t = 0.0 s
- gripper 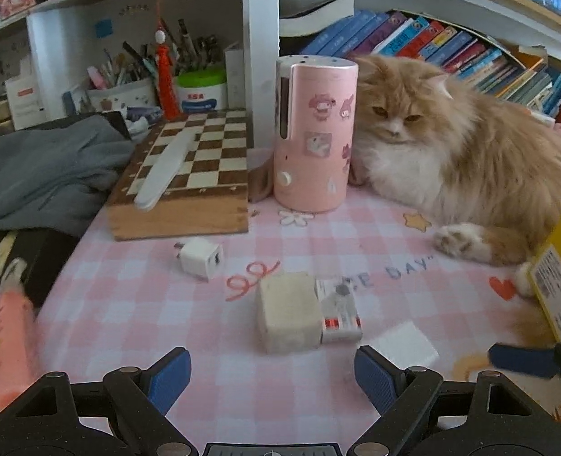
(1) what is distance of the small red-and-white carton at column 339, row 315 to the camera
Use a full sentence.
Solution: The z-distance from the camera to the small red-and-white carton at column 339, row 315 is 23.8 cm.
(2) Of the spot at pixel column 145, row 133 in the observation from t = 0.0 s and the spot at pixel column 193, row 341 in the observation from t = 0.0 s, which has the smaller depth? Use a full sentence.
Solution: Of the two, the spot at pixel column 145, row 133 in the observation from t = 0.0 s and the spot at pixel column 193, row 341 in the observation from t = 0.0 s, the one nearest the camera is the spot at pixel column 193, row 341 in the observation from t = 0.0 s.
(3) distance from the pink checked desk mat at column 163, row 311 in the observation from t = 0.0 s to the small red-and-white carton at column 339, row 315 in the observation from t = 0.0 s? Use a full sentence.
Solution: As the crow flies, the pink checked desk mat at column 163, row 311 in the observation from t = 0.0 s to the small red-and-white carton at column 339, row 315 in the observation from t = 0.0 s is 13.9 cm.
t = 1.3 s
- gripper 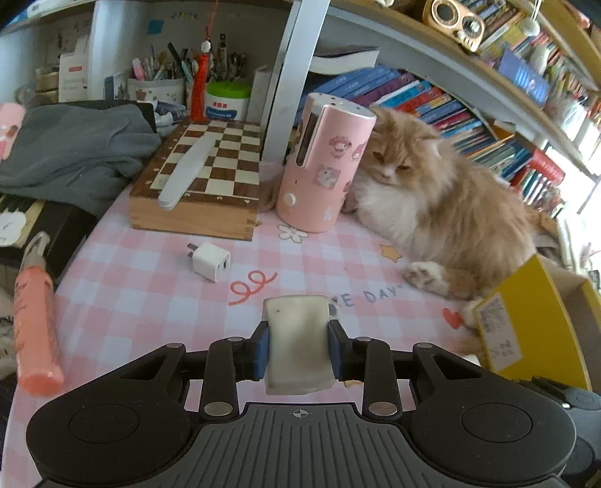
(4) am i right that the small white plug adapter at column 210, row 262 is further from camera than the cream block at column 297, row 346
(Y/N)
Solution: Y
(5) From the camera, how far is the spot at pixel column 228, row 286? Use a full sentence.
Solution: Relative to the camera, the spot at pixel column 228, row 286 sits at a depth of 26.1 cm.
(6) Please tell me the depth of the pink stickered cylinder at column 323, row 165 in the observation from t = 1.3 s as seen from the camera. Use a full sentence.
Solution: The scene depth at the pink stickered cylinder at column 323, row 165 in the observation from t = 1.3 s is 28.9 cm.
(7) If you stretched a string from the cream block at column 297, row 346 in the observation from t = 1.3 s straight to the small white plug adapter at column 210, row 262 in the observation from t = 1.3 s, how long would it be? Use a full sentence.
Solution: The 3D distance between the cream block at column 297, row 346 in the observation from t = 1.3 s and the small white plug adapter at column 210, row 262 in the observation from t = 1.3 s comes to 14.6 cm.
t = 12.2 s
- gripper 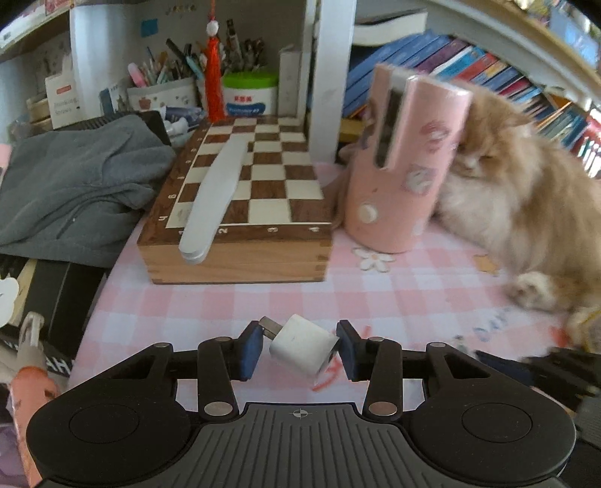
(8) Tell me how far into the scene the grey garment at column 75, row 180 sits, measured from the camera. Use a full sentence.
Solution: In camera coordinates, the grey garment at column 75, row 180 has a depth of 19.2 cm.
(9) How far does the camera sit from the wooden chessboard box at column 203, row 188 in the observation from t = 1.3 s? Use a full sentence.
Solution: Measured from the camera, the wooden chessboard box at column 203, row 188 in the observation from t = 1.3 s is 28.3 cm away.
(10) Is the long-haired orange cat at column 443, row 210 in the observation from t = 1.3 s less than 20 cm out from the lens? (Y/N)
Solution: N
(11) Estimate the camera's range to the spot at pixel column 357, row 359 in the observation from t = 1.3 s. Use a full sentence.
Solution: From where the picture was taken, the spot at pixel column 357, row 359 in the observation from t = 1.3 s is about 9.9 cm away.
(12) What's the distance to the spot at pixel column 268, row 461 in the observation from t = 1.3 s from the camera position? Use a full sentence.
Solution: The camera sees the spot at pixel column 268, row 461 in the observation from t = 1.3 s at a depth of 4.4 cm.
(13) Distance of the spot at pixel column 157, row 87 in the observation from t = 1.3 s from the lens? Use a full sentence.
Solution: The estimated depth of the spot at pixel column 157, row 87 in the observation from t = 1.3 s from the camera is 45.2 cm.
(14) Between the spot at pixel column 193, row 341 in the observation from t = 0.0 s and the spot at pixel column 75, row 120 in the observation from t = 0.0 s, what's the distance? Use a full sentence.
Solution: From the spot at pixel column 193, row 341 in the observation from t = 0.0 s to the spot at pixel column 75, row 120 in the observation from t = 0.0 s it is 42.8 cm.
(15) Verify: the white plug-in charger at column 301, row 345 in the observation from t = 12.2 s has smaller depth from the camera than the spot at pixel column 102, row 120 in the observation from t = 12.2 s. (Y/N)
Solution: Y
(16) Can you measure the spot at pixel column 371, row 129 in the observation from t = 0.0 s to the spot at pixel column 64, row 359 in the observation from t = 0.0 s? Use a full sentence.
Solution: In the real scene, the spot at pixel column 371, row 129 in the observation from t = 0.0 s and the spot at pixel column 64, row 359 in the observation from t = 0.0 s are separated by 39.4 cm, point to point.
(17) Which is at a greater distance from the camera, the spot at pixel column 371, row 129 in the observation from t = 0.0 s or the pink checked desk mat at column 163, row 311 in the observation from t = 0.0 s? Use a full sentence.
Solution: Comparing the pink checked desk mat at column 163, row 311 in the observation from t = 0.0 s and the spot at pixel column 371, row 129 in the observation from t = 0.0 s, the more distant object is the spot at pixel column 371, row 129 in the observation from t = 0.0 s.
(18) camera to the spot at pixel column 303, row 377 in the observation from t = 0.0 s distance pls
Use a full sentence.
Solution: As far as I can tell, the spot at pixel column 303, row 377 in the observation from t = 0.0 s is 21.2 cm from the camera.
